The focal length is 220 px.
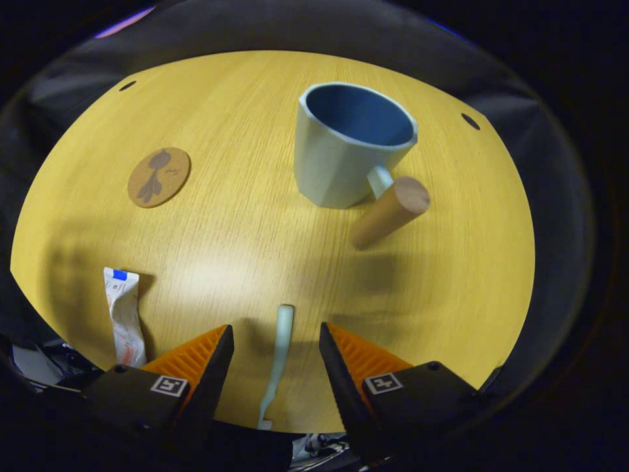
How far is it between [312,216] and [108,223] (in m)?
0.23

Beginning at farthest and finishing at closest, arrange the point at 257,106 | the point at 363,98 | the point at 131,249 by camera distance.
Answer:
the point at 257,106 → the point at 131,249 → the point at 363,98

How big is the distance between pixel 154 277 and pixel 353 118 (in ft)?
0.81

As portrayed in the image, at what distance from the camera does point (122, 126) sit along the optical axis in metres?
0.18

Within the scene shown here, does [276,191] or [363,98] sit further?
[276,191]

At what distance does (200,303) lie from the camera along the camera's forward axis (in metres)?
0.15

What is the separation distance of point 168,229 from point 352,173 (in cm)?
17.3

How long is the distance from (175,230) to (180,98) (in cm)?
26.3

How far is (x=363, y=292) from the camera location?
17.9 cm

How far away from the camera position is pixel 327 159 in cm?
12.5

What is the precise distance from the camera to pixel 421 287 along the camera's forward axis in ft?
0.61

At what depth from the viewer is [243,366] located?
0.15 metres

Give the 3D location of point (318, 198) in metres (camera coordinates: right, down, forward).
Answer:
(0.004, -0.036, 0.181)

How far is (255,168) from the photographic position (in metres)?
0.20

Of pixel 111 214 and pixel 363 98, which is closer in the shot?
pixel 363 98

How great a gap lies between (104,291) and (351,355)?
0.824ft

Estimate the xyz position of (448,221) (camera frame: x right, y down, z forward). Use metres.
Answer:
(0.160, -0.020, 0.211)

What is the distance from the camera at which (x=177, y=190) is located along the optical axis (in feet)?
0.58

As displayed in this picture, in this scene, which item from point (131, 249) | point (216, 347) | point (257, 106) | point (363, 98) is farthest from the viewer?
point (257, 106)

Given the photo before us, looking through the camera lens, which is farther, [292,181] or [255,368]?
[292,181]

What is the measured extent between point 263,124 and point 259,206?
4.91 inches

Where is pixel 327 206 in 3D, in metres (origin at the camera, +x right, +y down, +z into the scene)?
(0.012, -0.030, 0.192)

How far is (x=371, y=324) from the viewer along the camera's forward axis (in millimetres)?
172
